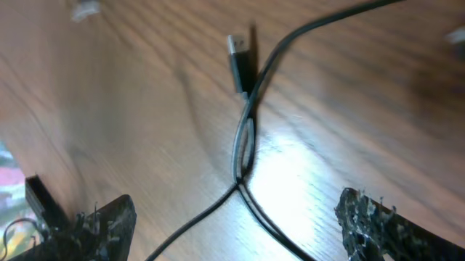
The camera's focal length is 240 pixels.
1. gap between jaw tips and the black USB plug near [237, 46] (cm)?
approx. 12.7 centimetres
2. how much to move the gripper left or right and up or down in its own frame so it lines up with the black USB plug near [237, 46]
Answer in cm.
right 0.5 centimetres, up 5.5 centimetres
